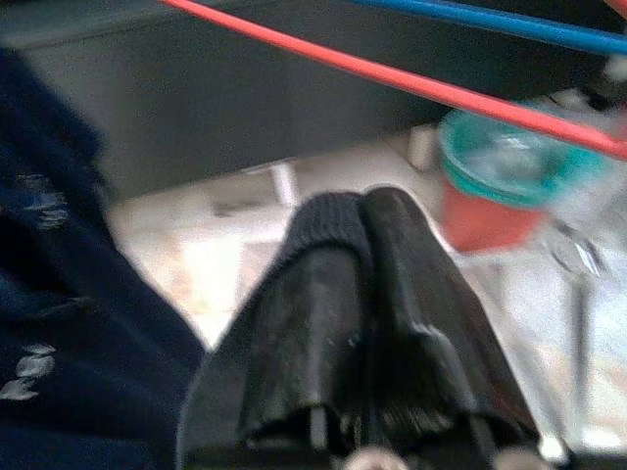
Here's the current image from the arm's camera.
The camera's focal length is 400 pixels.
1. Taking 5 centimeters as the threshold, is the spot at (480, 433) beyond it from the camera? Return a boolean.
True
